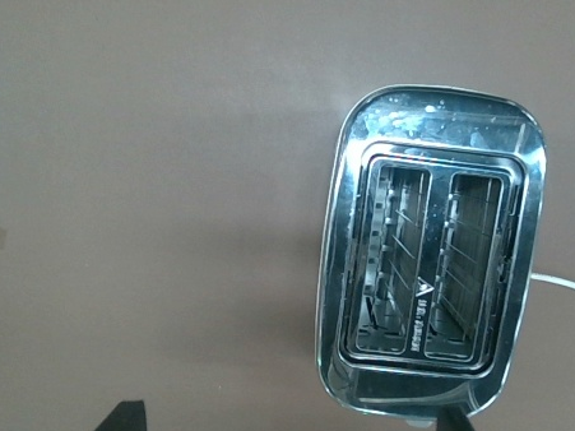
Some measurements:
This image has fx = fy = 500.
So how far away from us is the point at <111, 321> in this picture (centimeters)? 57.2 centimeters
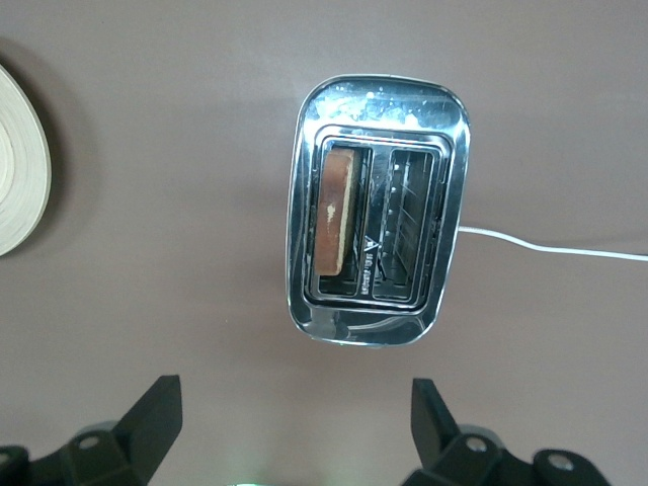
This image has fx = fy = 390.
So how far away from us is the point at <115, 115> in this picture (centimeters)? 50.8 centimeters
